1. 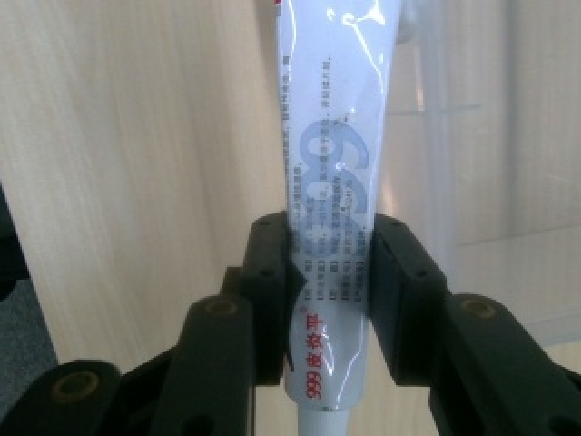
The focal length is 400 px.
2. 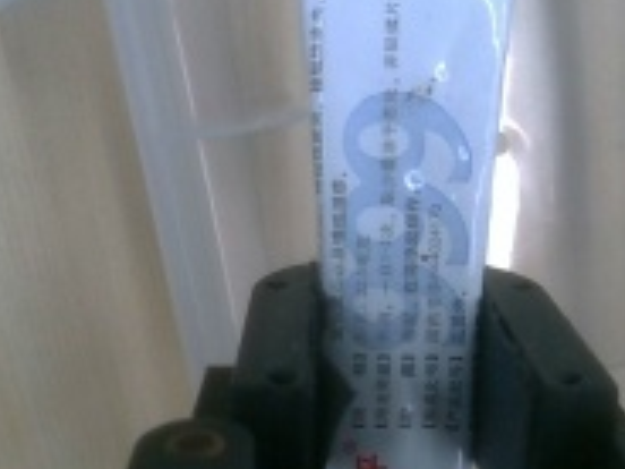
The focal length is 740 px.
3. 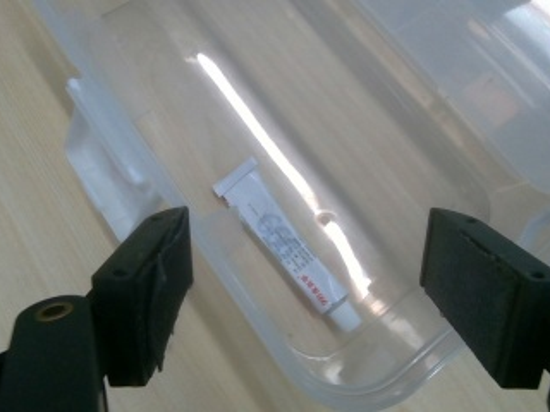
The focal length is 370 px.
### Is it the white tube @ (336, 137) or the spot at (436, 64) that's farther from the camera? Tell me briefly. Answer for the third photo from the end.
The spot at (436, 64) is the farther one.

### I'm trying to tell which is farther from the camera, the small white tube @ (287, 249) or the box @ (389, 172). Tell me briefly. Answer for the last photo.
Probably the box.

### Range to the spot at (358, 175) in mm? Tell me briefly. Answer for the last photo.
Close to 266 millimetres.

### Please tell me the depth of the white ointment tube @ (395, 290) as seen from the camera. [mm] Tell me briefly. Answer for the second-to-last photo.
It's roughly 86 millimetres from the lens.

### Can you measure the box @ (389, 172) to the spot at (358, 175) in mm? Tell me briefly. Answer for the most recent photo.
Straight line: 23 millimetres.

